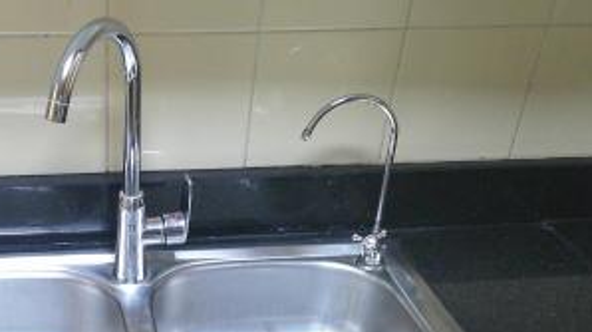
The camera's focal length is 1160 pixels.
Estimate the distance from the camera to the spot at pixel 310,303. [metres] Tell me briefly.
1.53 m from the camera.

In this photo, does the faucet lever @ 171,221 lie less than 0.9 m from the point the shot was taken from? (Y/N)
N.

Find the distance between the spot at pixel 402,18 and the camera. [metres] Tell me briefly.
Maybe 1.44 m.

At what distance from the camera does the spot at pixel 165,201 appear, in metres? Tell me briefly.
Looks like 1.49 m.

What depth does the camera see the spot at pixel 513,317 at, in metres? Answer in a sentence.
It's 1.40 m away.

